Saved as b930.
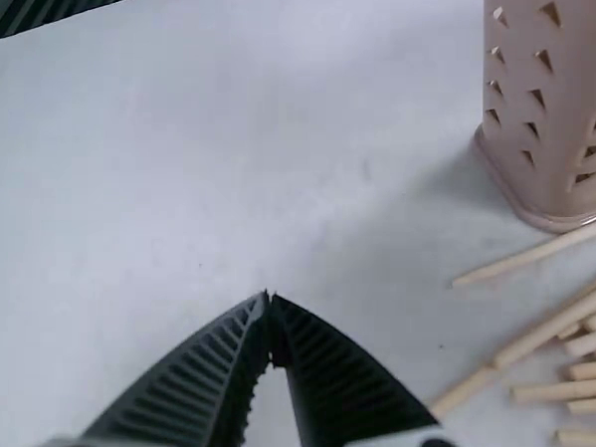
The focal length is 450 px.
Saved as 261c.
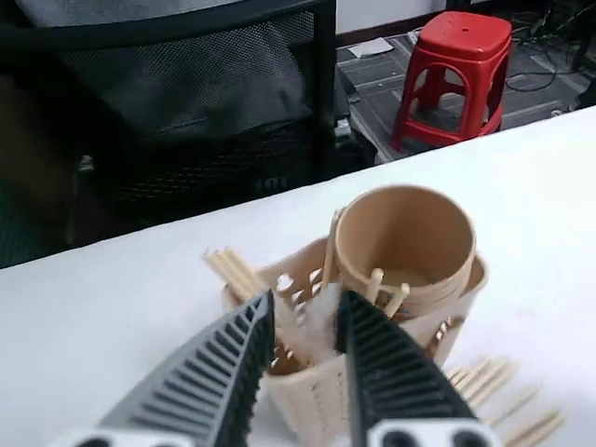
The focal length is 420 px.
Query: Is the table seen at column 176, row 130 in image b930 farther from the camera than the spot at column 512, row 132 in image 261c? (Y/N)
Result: N
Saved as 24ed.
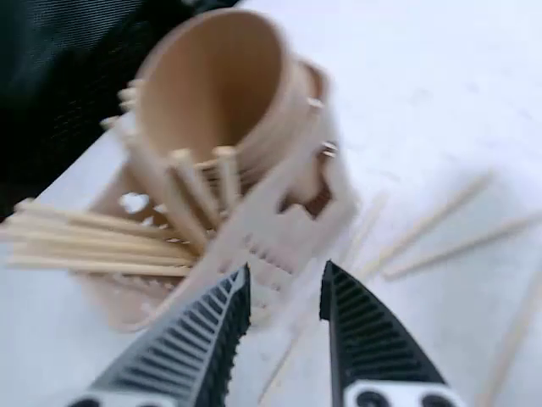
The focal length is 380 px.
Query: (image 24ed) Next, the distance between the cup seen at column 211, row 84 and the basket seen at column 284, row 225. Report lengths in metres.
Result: 0.085 m
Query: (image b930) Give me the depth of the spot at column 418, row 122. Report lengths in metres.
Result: 0.240 m
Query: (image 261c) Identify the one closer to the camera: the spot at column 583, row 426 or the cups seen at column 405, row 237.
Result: The cups seen at column 405, row 237
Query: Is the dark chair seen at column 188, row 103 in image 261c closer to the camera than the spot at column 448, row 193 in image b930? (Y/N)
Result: N
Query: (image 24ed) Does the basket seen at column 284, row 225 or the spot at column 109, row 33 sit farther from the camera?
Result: The spot at column 109, row 33
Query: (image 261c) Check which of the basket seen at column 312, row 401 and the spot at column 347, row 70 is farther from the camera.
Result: The spot at column 347, row 70
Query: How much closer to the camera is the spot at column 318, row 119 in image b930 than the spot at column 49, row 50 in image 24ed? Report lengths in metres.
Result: 0.315 m
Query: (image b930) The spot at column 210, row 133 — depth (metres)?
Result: 0.286 m
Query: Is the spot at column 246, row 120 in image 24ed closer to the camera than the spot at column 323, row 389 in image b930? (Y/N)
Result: N
